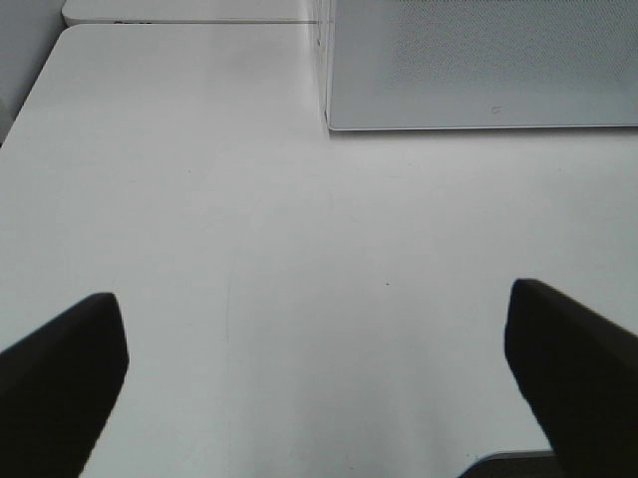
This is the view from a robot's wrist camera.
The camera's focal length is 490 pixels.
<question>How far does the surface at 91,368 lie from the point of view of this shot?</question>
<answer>Somewhere near 10.4 centimeters.</answer>
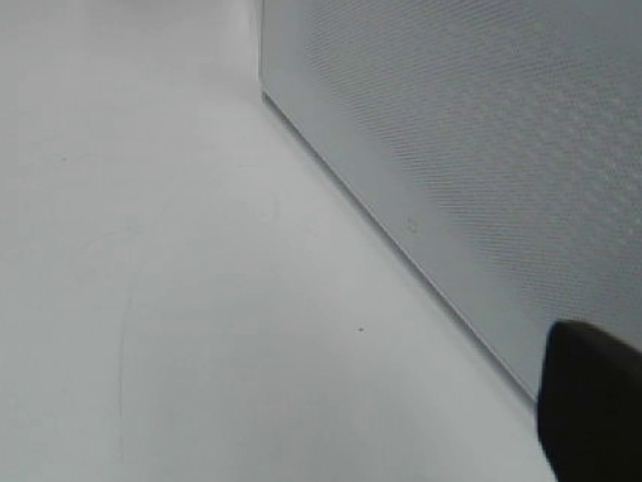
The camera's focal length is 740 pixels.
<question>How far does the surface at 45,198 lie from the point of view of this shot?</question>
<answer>Somewhere near 46.3 centimeters.</answer>
